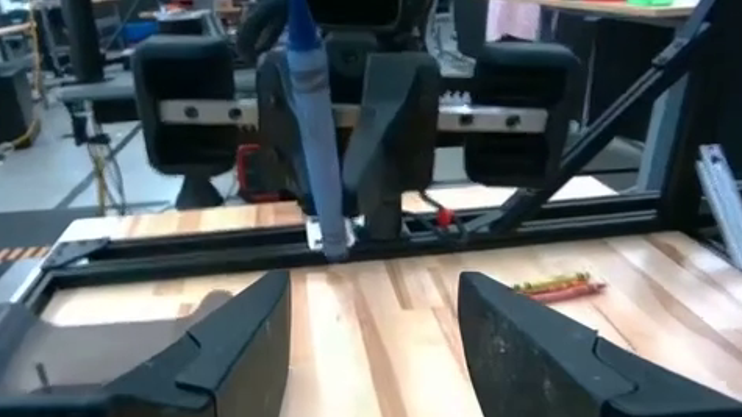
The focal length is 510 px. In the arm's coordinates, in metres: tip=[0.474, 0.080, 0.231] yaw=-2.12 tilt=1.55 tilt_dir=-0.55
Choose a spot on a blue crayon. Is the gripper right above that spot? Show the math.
Blue crayon: pixel (313, 124)
Going straight down, the gripper lands: below the picture
Offset right in the picture ≈ -0.011 m
Offset up in the picture ≈ 0.028 m
Picture right, in the arm's axes = (cos(yaw), sin(yaw)) = (cos(-2.12), sin(-2.12)) = (-0.522, -0.853)
Picture up, in the arm's axes = (-sin(yaw), cos(yaw)) = (0.853, -0.522)
Move = offset right · picture right + offset up · picture up = -0.011 · (-0.522, -0.853) + 0.028 · (0.853, -0.522) = (0.030, -0.005) m
New position = tip + move = (0.474, 0.080) + (0.030, -0.005) = (0.504, 0.075) m
Distance to move = √(0.030² + (-0.005)²) = 0.030 m
Lined up (within 0.02 m)? 0.030 ≥ 0.02, so no
